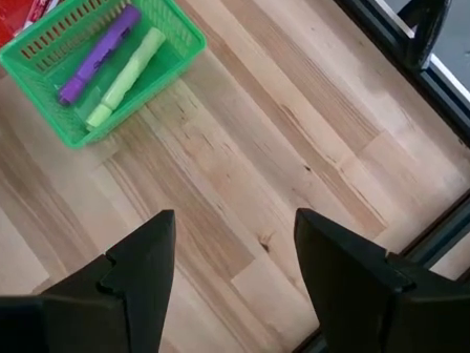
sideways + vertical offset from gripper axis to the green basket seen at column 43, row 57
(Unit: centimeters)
left by 16.8 centimeters, up by 3.7 centimeters
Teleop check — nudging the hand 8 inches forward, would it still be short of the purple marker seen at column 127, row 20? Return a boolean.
true
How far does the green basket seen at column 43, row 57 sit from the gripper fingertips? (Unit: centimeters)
approximately 29.9 centimeters
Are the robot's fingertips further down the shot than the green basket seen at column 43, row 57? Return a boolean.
true
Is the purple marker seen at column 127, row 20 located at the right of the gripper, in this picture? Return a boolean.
false
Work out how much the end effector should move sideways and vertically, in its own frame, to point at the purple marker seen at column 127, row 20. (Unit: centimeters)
left by 9.0 centimeters, up by 7.1 centimeters
